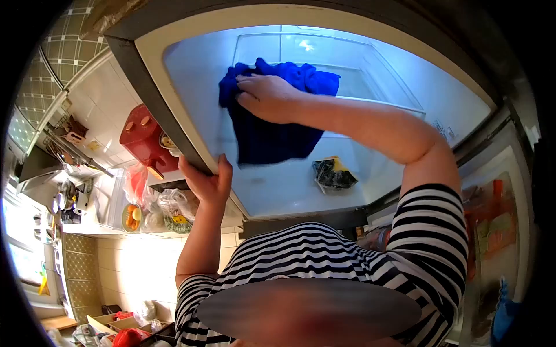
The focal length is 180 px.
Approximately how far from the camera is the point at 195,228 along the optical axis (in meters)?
0.33

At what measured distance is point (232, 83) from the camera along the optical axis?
0.793 feet

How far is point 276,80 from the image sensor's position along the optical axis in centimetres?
22.9

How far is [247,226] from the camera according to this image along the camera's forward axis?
2.153ft

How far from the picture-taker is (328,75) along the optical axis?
306mm

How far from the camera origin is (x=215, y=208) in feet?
0.98

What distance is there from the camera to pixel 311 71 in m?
0.29

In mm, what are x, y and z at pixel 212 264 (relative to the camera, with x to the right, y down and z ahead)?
(-134, 174, 336)

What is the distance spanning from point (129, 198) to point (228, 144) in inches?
42.16

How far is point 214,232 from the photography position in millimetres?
322

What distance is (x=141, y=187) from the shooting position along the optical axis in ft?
2.90

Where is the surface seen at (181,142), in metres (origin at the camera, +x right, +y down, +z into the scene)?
(-0.116, -0.051, 0.194)

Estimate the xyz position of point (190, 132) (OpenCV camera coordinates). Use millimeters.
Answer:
(-94, -58, 176)
